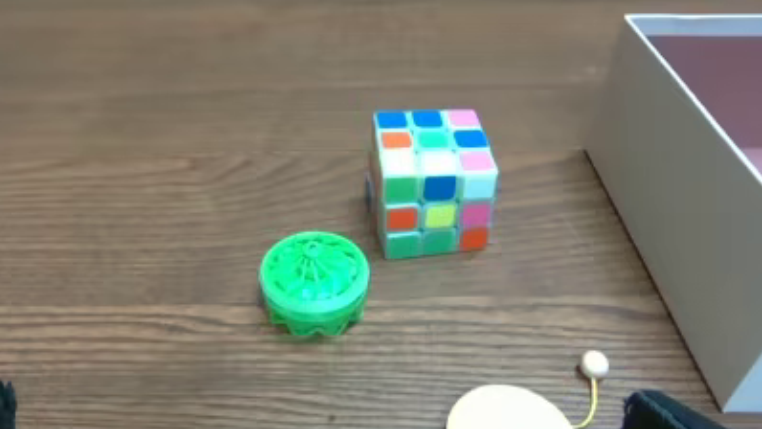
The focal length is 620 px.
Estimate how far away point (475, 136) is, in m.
0.319
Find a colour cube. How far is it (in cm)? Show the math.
Pixel: (429, 158)
Opposite edges: (432, 110), (432, 253)
Span in the image = 253 - 110 = 143 px
True span ~ 7.7 cm
Depth = focal length * true span / span in the image = 620 * 7.7 / 143 = 33.4 cm
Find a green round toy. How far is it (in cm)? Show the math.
Pixel: (314, 265)
Opposite edges: (261, 284), (366, 284)
Span in the image = 366 - 261 = 105 px
True span ~ 4.9 cm
Depth = focal length * true span / span in the image = 620 * 4.9 / 105 = 28.9 cm
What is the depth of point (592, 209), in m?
0.360
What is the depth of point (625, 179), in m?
0.346
